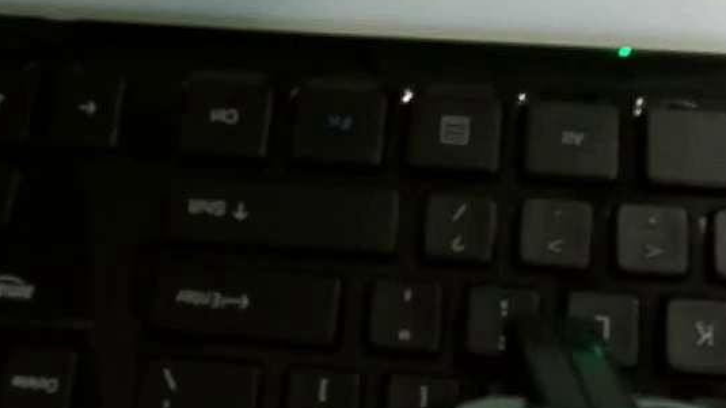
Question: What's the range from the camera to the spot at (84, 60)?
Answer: 8.5 in.

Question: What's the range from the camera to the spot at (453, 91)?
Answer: 8.3 in.

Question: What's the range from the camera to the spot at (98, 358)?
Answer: 7.6 in.

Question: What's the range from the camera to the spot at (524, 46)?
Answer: 8.5 in.

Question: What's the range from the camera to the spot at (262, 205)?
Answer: 7.9 in.

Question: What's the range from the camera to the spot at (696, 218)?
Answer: 7.8 in.

